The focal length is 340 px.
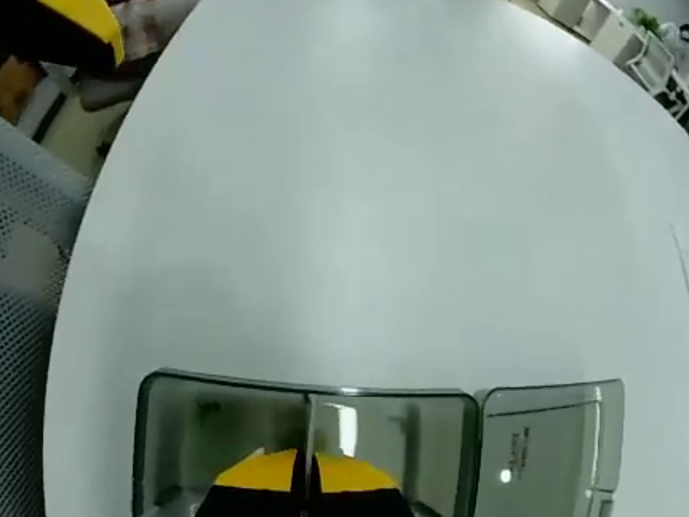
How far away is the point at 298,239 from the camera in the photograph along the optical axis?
168mm

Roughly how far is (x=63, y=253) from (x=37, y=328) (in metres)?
0.05

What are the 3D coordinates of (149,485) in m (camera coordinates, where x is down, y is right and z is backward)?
(0.076, -0.065, -0.081)

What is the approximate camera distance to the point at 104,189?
0.535 feet

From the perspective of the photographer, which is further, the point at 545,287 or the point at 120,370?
the point at 545,287

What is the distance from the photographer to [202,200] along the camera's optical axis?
169mm

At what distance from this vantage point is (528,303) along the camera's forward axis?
0.18 meters

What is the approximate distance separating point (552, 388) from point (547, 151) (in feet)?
0.67

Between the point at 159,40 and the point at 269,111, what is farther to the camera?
the point at 159,40

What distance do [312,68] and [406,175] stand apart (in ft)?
0.38

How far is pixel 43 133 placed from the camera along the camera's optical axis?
40.91 inches

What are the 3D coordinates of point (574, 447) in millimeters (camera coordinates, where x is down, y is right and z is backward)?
(88, 120, -121)

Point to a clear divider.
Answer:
(306, 420)

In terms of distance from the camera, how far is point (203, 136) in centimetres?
18.7

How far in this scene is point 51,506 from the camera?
86mm

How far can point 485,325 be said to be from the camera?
166 millimetres

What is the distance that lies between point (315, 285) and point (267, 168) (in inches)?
2.91

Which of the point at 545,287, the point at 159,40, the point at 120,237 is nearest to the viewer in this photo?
the point at 120,237
